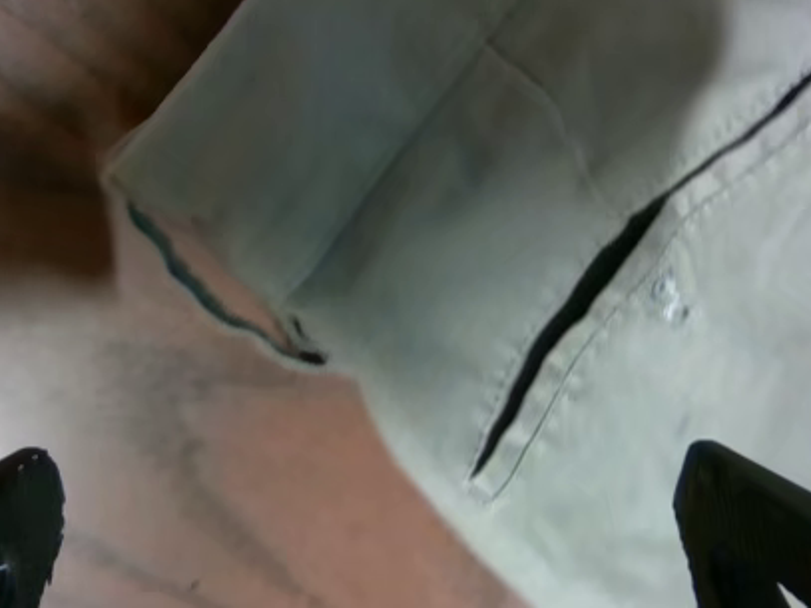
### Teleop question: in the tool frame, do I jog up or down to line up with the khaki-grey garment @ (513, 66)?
up

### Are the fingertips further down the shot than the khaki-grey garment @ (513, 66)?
yes

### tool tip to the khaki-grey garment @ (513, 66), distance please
8.9 cm

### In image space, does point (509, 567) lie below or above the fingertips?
below

